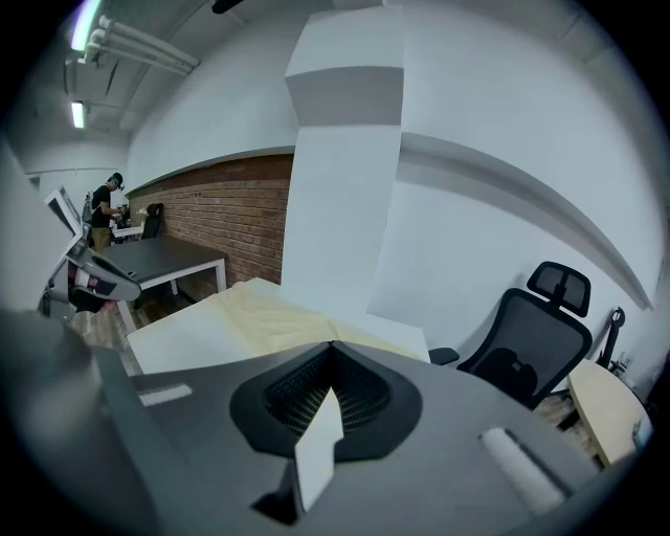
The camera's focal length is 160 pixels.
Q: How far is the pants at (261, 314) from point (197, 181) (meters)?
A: The vector from the pants at (261, 314) to point (197, 181) has a length of 1.410 metres.
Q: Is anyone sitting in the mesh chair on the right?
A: No, that chair is empty.
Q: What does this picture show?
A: A wide fisheye view from a gripper of an indoor workspace with tables, a mesh office chair, a brick wall section and a person standing in the background.
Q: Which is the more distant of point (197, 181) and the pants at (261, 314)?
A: Seen from the camera, of point (197, 181) and the pants at (261, 314) the further one is point (197, 181).
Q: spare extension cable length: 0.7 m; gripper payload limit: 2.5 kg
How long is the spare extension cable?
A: The spare extension cable is 0.7 m long.
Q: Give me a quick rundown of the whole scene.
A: It's a fisheye view of an office or workshop with white walls, a brick section and exposed pipes on the ceiling. A light table with a crumpled pale yellow cloth sits ahead, with a black mesh chair to the right and a dark-topped table to the left. A person in a dark top and cap stands in the background on the left, and dark gripper parts fill the foreground.
